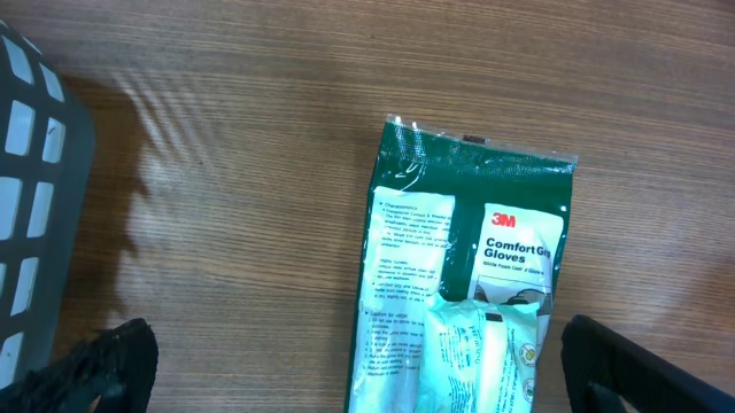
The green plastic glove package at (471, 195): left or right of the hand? Right.
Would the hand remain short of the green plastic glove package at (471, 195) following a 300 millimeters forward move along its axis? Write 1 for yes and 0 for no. 0
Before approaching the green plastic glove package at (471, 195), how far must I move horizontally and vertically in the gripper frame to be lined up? 65 millimeters right; 25 millimeters down.
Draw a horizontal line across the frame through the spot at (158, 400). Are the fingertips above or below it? Above.
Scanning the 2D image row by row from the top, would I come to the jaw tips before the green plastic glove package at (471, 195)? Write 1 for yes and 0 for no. 0.
